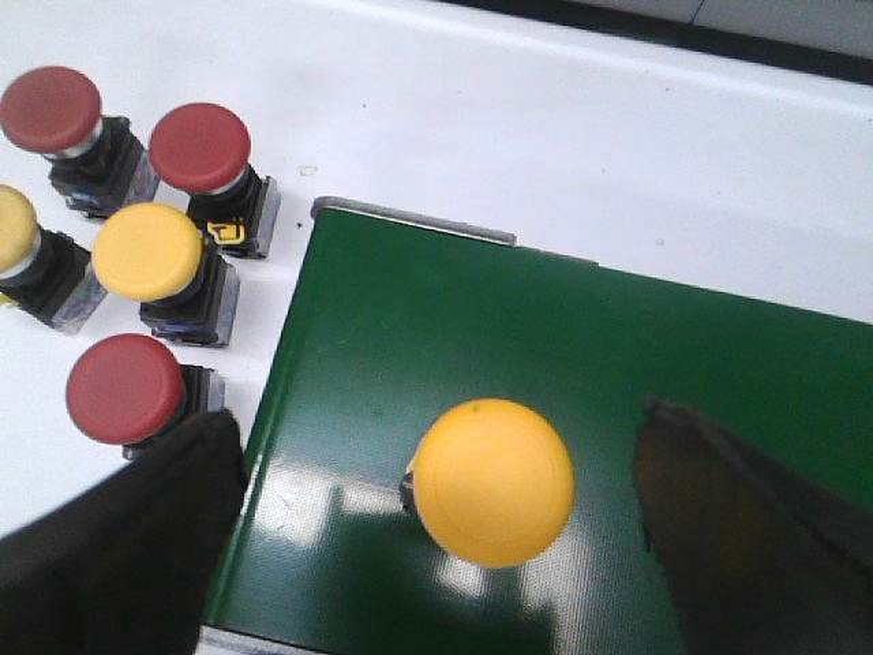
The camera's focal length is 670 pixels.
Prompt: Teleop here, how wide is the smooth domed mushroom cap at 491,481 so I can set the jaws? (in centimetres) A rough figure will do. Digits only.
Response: 4

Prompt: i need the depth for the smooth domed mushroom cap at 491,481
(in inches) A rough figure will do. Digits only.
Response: 6

